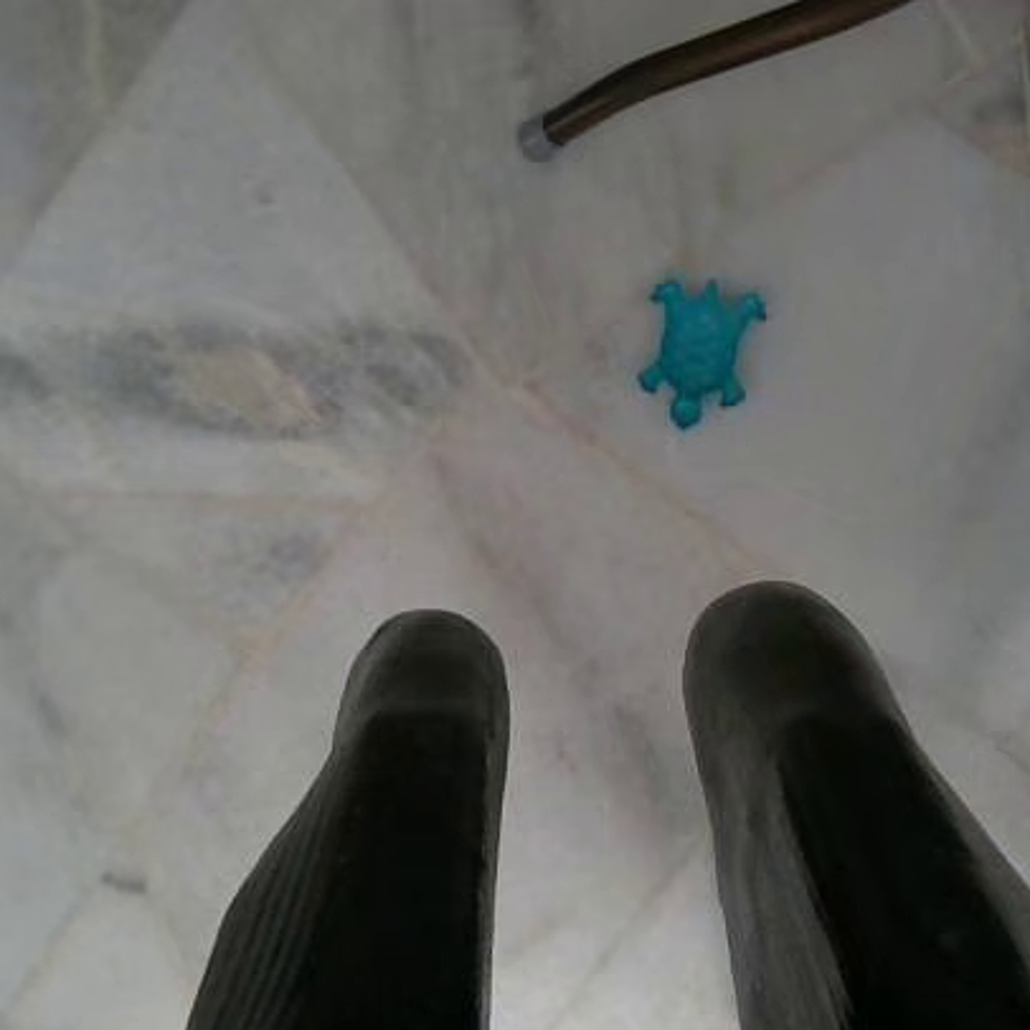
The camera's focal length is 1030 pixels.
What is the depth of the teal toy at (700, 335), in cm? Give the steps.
True span ≈ 9.3 cm
Endpoints: (677, 424), (715, 282)
Apparent span = √((715 - 677)² + (424 - 282)²) = 147 px
Distance = focal length · true span / apparent span = 1030 · 9.3 / 147 = 65.2 cm
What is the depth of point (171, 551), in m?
0.721
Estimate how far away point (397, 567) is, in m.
0.695
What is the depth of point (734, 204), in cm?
66.8
